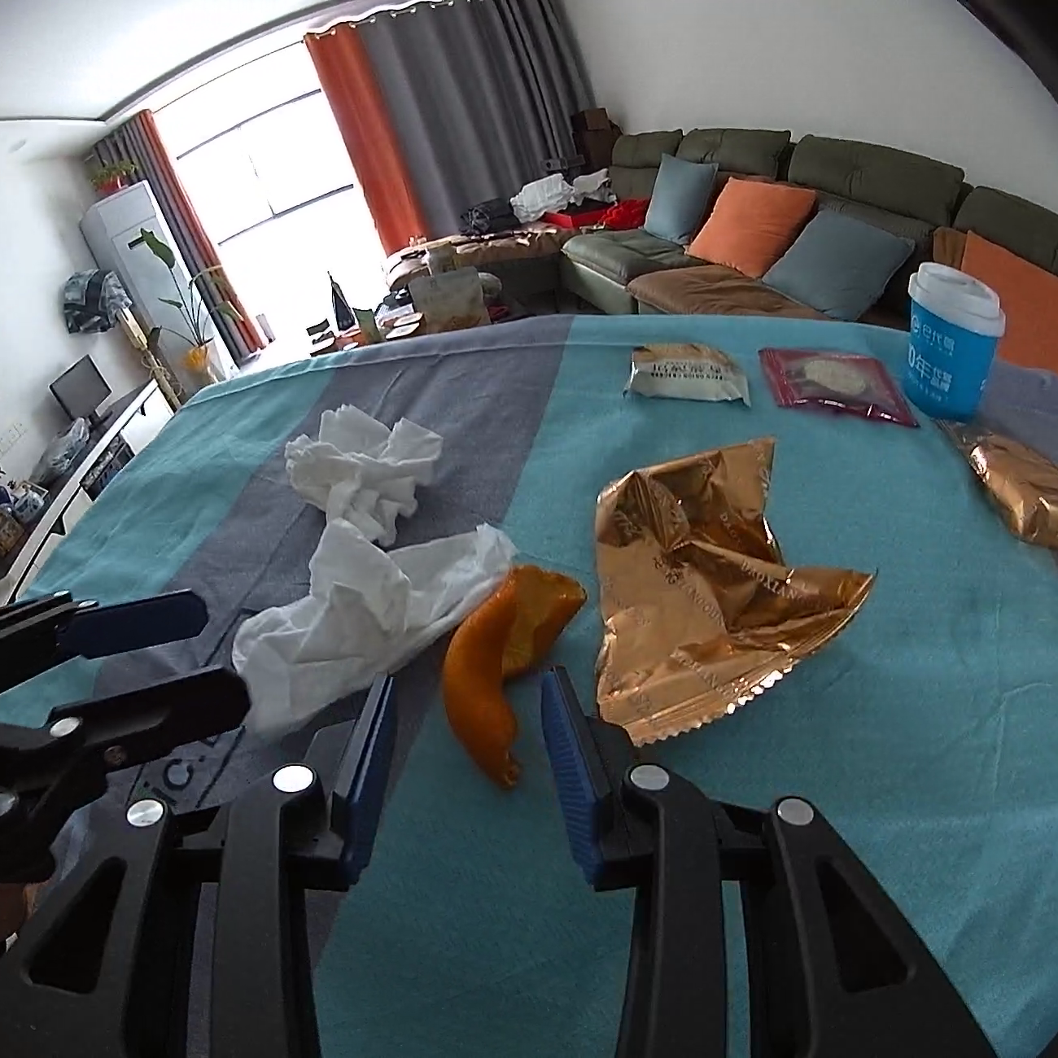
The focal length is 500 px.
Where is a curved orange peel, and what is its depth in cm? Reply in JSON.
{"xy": [487, 652], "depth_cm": 13.2}
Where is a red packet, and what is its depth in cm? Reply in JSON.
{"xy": [837, 387], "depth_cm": 19.2}
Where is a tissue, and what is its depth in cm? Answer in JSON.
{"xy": [365, 619], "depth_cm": 15.0}
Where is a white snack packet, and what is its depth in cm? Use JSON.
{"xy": [686, 375], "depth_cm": 21.4}
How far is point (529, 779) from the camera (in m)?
0.12
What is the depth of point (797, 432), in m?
0.18
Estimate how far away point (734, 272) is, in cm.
120.3
